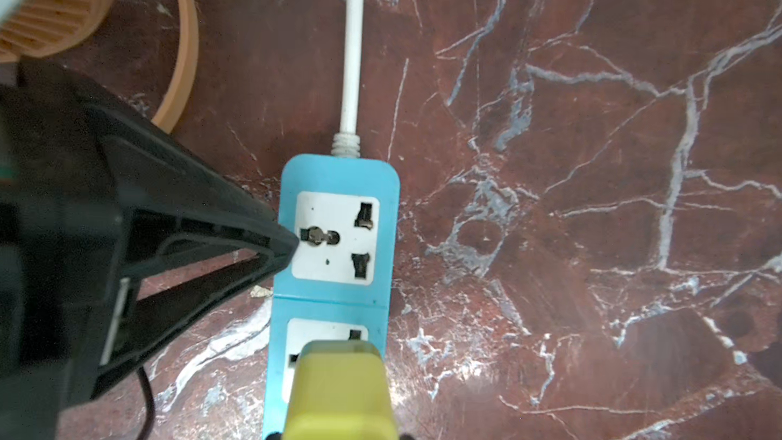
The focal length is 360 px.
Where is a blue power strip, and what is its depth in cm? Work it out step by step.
Pixel: (341, 308)
Endpoints: (273, 294), (389, 303)
Size in the image = √((389 − 273)² + (303 − 294)²) = 116 px
Actual size ≈ 4.8 cm
Distance from the camera = focal length × actual size / size in the image = 360 × 4.8 / 116 = 14.9 cm
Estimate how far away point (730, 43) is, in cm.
16.9
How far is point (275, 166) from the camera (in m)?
0.181
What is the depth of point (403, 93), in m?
0.177
